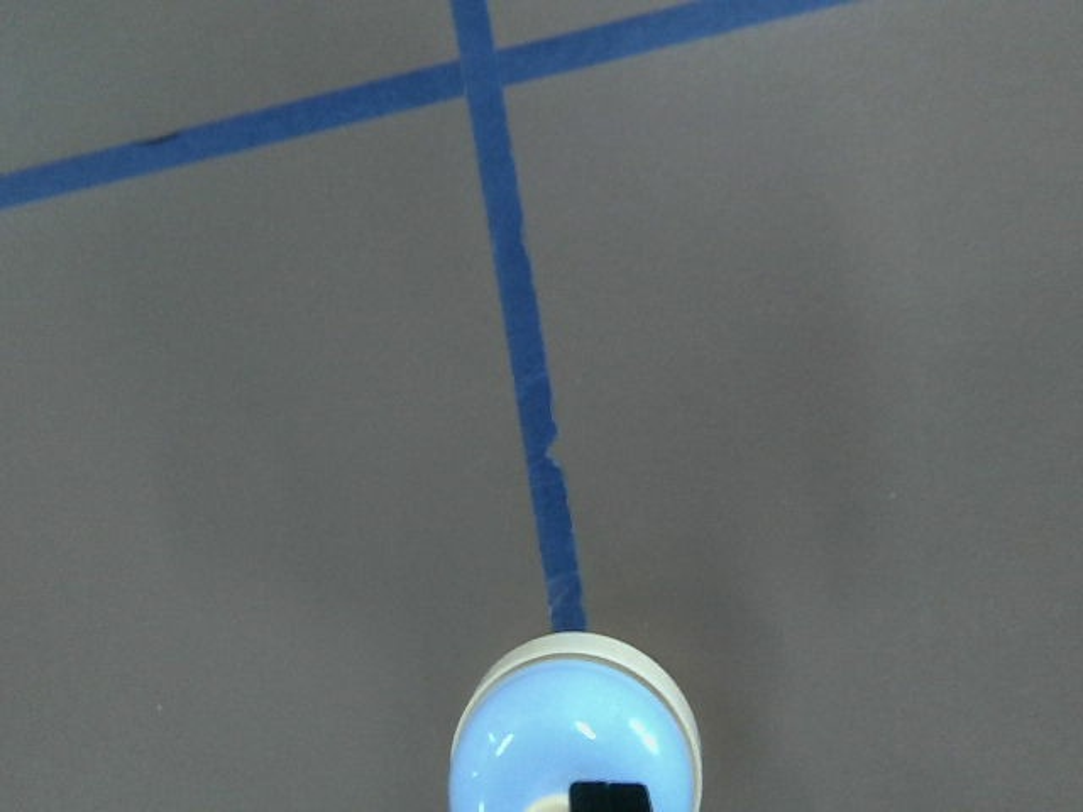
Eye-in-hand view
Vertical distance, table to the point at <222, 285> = 0.0 cm
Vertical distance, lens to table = 21.6 cm
